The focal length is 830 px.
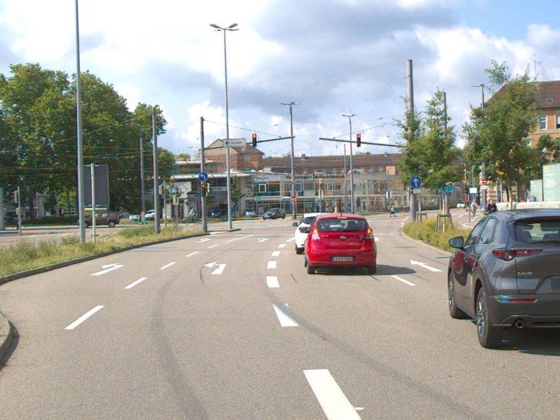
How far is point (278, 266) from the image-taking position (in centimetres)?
2331

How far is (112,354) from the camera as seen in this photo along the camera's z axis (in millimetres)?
9397

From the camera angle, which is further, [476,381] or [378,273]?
[378,273]

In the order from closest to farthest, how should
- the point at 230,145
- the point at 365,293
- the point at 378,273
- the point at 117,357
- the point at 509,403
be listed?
the point at 509,403
the point at 117,357
the point at 365,293
the point at 378,273
the point at 230,145

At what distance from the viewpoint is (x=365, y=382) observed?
7.50m

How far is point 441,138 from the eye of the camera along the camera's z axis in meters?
35.0

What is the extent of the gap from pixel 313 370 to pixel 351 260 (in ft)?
39.3

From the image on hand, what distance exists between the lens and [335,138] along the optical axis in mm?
54997

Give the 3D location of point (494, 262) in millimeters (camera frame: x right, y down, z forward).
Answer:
(2238, 524, 8536)

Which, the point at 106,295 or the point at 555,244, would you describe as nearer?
the point at 555,244

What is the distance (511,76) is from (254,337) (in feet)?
51.5

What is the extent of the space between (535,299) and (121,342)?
4.88 metres

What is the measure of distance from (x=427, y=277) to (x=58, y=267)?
10.8m

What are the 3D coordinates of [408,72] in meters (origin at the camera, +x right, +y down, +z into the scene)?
(8.54, -8.72, 54.94)

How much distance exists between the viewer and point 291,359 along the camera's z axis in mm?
8774

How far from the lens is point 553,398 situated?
22.2 ft

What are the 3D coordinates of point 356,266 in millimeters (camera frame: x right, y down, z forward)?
(1929, 1345, 20782)

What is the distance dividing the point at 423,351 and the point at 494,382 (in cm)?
177

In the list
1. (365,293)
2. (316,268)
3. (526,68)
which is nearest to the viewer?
(365,293)

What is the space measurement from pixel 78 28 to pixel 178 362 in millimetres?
26137

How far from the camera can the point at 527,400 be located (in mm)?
6771

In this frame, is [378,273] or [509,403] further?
[378,273]

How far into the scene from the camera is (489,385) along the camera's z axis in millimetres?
7278
